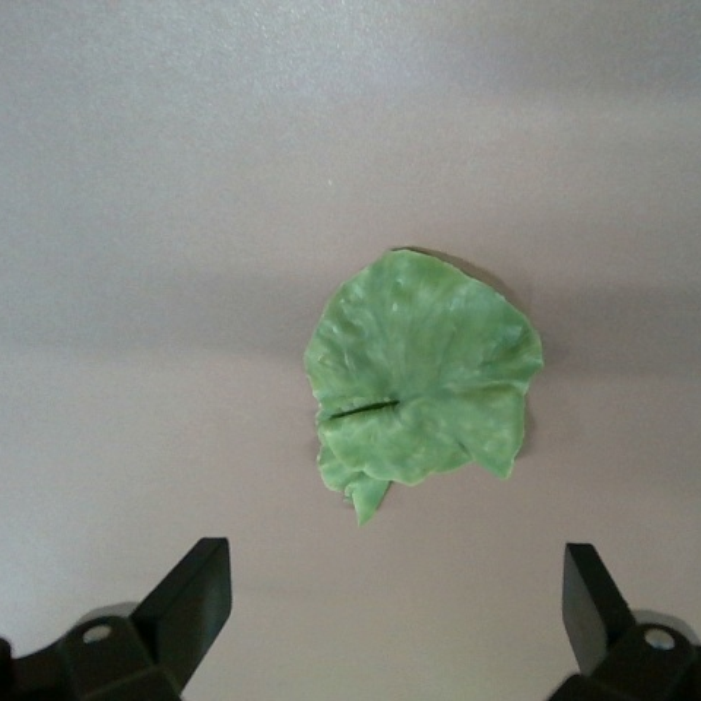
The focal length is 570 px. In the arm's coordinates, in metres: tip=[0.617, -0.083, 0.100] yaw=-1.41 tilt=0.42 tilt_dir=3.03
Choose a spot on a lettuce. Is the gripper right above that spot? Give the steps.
Lettuce: pixel (422, 383)
Going straight down, the gripper lands at: (434, 399)
Error right in the image: about -0.005 m
Error up in the image: about 0.007 m
Image right, in the arm's axes = (cos(yaw), sin(yaw)) = (cos(-1.41), sin(-1.41)) = (0.160, -0.987)
Image up, in the arm's axes = (-sin(yaw), cos(yaw)) = (0.987, 0.160)
Move = error right * image right + error up * image up = -0.005 * (0.160, -0.987) + 0.007 * (0.987, 0.160) = (0.006, 0.006) m
Goal = tip + move = (0.617, -0.083) + (0.006, 0.006) = (0.623, -0.077) m
Distance to move = sqrt(0.006^2 + 0.006^2) = 0.008 m
Lined up (within 0.02 m)? 0.008 < 0.02, so yes
